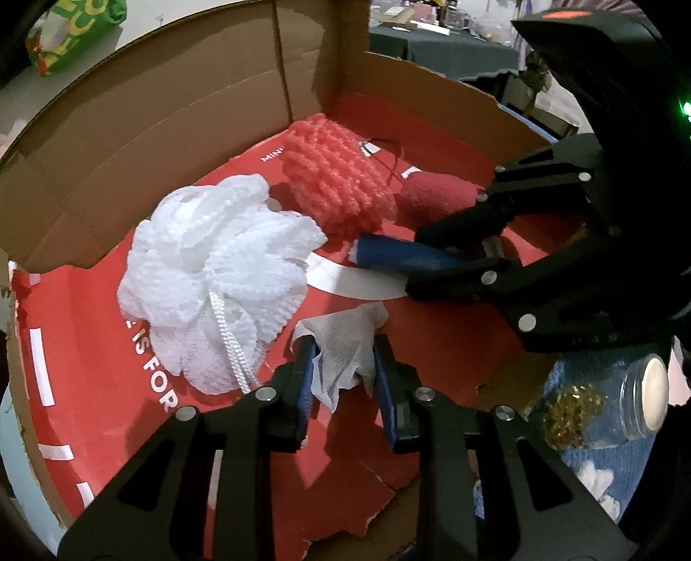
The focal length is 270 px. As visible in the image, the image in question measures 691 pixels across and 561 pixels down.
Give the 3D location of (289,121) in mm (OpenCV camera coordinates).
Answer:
(-52, -148, 223)

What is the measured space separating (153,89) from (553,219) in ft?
0.990

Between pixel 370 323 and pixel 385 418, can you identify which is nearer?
pixel 385 418

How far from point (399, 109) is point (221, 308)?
22.0cm

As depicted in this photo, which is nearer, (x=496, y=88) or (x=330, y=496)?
(x=330, y=496)

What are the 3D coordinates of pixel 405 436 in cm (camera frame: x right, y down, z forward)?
(1.8, 4.6, 6.5)

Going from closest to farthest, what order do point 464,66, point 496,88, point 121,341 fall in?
point 121,341, point 464,66, point 496,88

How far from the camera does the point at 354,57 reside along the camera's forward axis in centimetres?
19.1

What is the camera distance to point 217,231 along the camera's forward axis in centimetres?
8.9

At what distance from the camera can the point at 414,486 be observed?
8.3 centimetres

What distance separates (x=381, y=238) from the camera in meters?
0.150

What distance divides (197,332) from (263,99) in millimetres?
200

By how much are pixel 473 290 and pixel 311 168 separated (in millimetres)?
102

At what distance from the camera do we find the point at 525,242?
16.5 cm

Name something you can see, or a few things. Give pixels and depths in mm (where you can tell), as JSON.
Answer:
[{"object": "crumpled white cloth", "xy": [346, 341], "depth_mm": 115}, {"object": "glass jar", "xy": [613, 401]}, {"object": "white mesh pouf", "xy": [220, 276]}, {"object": "cardboard box", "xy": [173, 112], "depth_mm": 139}]

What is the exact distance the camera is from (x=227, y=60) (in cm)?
13.7

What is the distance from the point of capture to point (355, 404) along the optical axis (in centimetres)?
11.6

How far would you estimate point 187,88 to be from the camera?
13.3 cm
